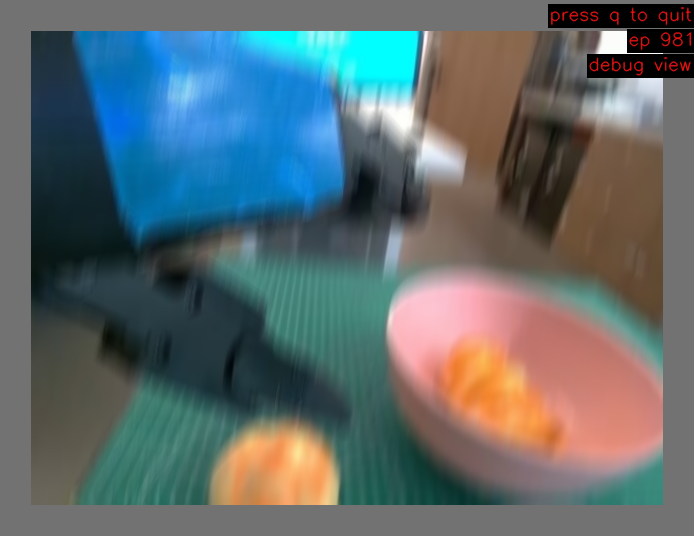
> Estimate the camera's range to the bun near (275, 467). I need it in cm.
Roughly 21.4 centimetres
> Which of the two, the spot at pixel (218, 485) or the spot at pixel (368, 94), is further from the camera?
The spot at pixel (368, 94)
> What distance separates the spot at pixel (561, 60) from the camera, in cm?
Roughly 287.0 centimetres
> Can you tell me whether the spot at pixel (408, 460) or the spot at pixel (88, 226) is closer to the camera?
The spot at pixel (88, 226)
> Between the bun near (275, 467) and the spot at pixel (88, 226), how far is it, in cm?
Roughly 19.7 centimetres
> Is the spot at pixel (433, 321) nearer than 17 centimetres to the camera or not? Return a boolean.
False
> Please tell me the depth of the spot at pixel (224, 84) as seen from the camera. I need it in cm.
Roughly 6.4 centimetres
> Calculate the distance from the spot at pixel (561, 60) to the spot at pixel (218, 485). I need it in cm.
Roughly 357.4 centimetres
